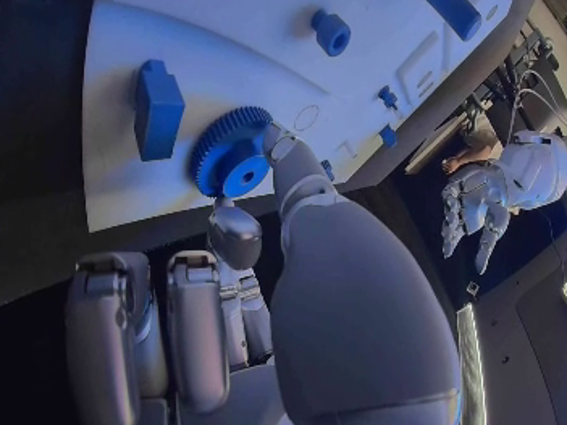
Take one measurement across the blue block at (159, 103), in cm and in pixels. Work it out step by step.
True size ≈ 3.1 cm
Edges: (159, 60), (159, 159)
Apparent size = 159 − 60 = 99 px
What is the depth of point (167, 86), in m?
0.061
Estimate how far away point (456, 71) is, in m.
0.260
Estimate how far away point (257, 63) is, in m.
0.096
